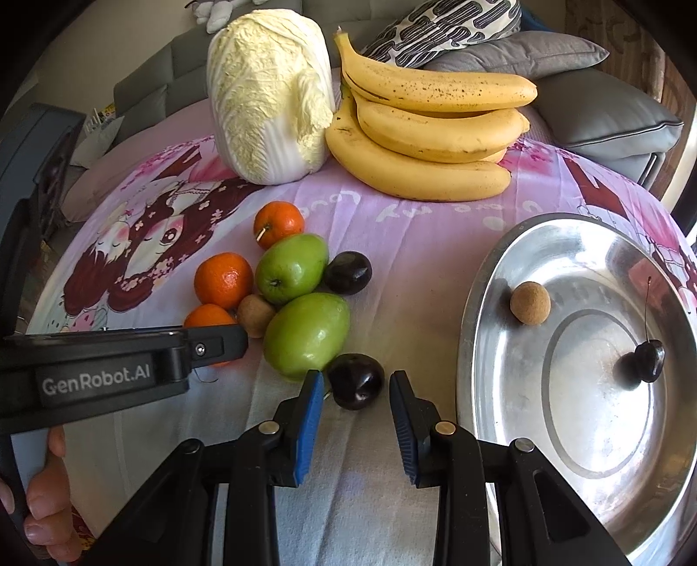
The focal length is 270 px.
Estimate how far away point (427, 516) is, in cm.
9.3
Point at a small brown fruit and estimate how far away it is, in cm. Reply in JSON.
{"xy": [530, 303], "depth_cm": 12.5}
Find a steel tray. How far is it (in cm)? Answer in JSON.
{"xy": [492, 270], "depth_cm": 12.3}
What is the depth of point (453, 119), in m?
0.168
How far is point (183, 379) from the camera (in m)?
0.064
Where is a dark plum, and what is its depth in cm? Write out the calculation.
Position in the image: (356, 381)
Edges: (330, 389), (384, 370)
Size in pixels = √((384 - 330)² + (389 - 370)²) = 57 px
True size ≈ 2.7 cm
Distance from the camera = focal length · true size / size in pixels = 270 · 2.7 / 57 = 12.8 cm
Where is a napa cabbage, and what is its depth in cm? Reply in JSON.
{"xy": [268, 96], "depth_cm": 13.9}
